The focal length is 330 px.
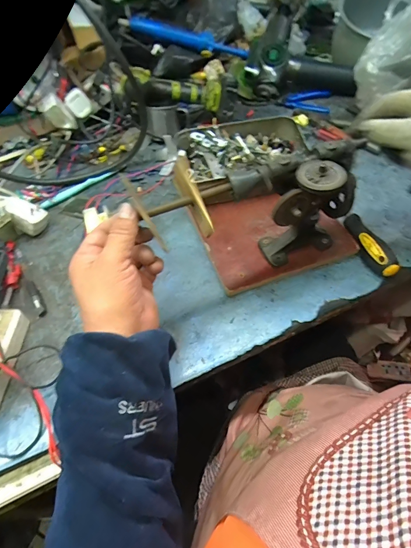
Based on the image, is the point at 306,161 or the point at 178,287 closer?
the point at 306,161

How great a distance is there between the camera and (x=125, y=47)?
0.650 metres

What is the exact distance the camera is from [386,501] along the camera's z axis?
0.176m

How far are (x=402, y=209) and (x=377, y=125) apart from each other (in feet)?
0.630

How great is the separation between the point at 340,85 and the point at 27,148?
653 mm

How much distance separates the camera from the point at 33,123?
63.4 centimetres

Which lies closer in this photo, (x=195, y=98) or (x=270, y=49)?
(x=195, y=98)

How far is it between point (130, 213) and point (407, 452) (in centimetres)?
27.7

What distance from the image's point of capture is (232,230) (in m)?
0.508

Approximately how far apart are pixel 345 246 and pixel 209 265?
19.6 centimetres

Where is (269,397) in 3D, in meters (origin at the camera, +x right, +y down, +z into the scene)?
(0.097, 0.190, 0.508)

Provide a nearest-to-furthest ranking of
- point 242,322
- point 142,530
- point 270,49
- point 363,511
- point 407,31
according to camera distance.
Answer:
point 363,511 < point 142,530 < point 242,322 < point 407,31 < point 270,49

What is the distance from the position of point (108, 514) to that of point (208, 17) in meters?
0.884

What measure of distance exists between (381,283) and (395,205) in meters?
0.162

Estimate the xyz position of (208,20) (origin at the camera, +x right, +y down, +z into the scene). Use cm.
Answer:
(0.6, -55.1, 73.5)

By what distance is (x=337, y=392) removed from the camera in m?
0.381

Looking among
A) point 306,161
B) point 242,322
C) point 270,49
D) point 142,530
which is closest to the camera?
point 142,530

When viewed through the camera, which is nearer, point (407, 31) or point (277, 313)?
point (277, 313)

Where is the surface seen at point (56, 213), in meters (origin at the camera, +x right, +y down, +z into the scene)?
(-0.256, -0.104, 0.570)

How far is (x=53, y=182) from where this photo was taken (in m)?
0.593

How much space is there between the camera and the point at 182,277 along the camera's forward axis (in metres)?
0.481

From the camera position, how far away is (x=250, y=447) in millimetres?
377

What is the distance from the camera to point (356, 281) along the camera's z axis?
0.455m
